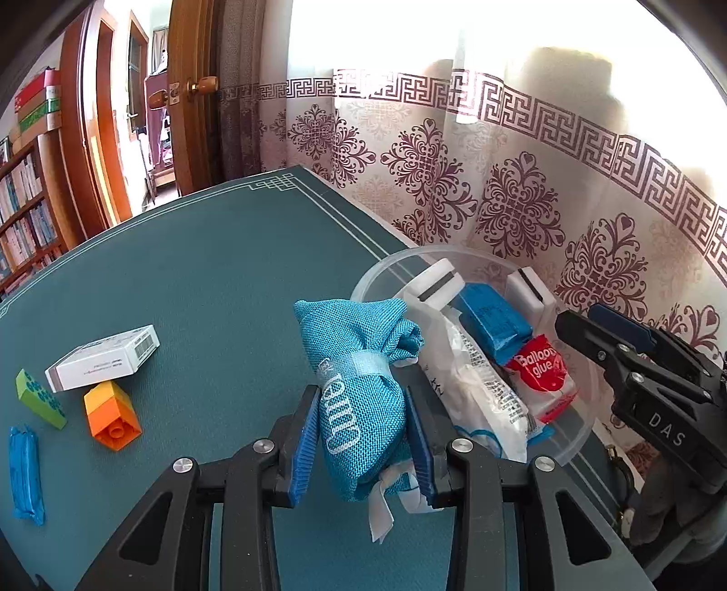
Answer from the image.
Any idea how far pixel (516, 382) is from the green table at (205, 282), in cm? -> 30.3
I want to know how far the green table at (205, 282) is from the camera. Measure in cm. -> 25.1
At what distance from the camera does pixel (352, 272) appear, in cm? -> 28.1
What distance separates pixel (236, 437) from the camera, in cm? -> 16.0
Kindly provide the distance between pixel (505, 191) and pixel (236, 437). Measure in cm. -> 36.2
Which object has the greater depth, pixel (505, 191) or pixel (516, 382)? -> pixel (505, 191)
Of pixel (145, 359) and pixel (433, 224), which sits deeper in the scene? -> pixel (433, 224)
